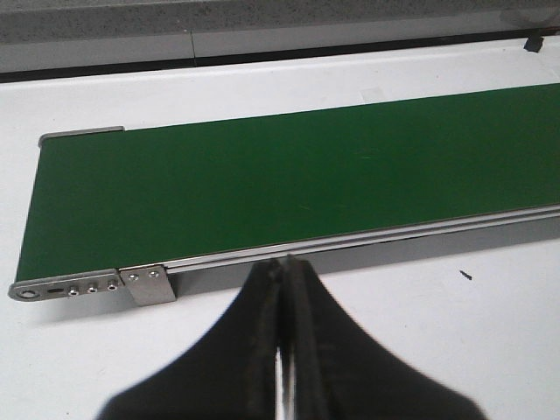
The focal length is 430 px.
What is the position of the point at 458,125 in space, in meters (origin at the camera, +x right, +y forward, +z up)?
(0.181, 0.443, 0.068)

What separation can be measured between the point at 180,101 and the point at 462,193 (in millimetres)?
352

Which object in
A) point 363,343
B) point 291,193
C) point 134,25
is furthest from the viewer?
point 134,25

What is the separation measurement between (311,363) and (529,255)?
45.0cm

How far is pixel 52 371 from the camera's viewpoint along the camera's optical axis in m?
0.358

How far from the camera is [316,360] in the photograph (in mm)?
66

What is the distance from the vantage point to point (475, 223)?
0.381 m

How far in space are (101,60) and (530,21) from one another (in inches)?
24.00

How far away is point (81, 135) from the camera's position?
418mm

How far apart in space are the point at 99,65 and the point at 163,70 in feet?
0.264

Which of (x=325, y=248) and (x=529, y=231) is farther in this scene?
(x=529, y=231)

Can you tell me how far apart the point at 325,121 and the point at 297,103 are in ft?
0.420

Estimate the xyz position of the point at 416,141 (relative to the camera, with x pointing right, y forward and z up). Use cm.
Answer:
(13.4, 42.8, 5.0)

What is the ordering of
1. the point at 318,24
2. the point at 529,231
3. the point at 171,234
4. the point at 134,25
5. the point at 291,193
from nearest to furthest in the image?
the point at 171,234
the point at 291,193
the point at 529,231
the point at 134,25
the point at 318,24

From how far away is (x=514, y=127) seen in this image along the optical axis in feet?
1.464

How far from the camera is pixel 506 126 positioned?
0.446 m

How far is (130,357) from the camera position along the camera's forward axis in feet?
1.205

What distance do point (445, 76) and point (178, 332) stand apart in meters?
0.478

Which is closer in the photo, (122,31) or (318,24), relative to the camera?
(122,31)

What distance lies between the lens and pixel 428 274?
422mm

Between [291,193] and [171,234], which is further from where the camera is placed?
[291,193]

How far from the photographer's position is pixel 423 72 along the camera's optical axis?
603mm

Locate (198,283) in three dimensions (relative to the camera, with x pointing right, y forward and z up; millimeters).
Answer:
(-78, 409, -87)
